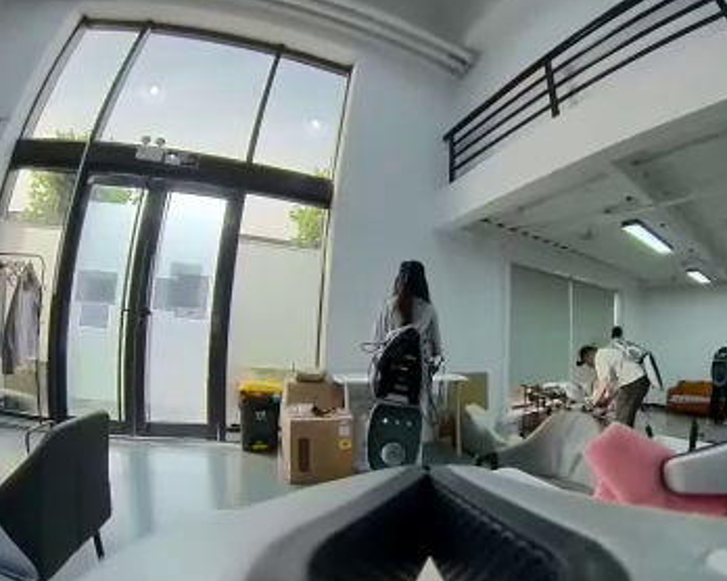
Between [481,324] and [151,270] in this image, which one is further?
[481,324]

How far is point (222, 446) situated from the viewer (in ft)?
8.167

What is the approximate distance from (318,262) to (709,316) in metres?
5.916

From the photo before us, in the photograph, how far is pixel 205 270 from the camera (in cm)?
280.0

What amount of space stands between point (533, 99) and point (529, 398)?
3337 millimetres

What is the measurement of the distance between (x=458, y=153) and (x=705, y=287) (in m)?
4.648

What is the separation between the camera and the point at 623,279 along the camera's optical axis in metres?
4.484

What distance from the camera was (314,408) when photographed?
226.7 centimetres

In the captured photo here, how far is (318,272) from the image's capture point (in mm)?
3108

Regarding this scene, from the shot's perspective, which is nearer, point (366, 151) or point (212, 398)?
point (212, 398)

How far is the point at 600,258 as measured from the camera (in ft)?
13.255

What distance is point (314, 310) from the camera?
9.981 ft

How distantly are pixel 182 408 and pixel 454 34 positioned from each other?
4.949m

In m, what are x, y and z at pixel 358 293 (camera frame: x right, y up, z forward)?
(-0.051, -0.029, 2.961)

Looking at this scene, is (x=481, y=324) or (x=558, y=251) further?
(x=558, y=251)

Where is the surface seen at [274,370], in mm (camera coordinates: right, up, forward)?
(-824, -725, 2855)

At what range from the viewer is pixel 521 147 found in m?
2.228

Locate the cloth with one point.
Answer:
(648, 469)
